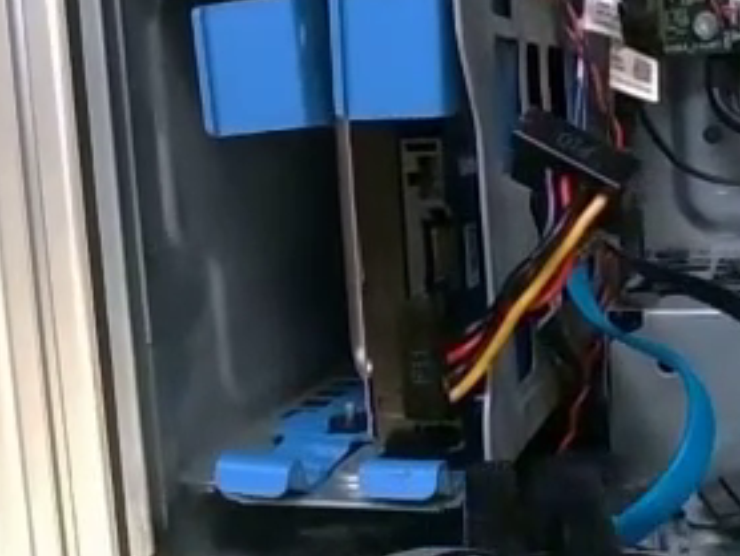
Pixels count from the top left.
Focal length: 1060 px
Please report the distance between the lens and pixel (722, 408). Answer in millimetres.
240 millimetres
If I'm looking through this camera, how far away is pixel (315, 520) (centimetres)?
21.7 centimetres
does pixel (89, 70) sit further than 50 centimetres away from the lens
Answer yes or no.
No
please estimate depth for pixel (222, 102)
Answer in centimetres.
21.1 centimetres
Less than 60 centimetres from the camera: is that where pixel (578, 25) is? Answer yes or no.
Yes
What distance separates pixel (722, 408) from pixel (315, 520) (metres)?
0.097 metres
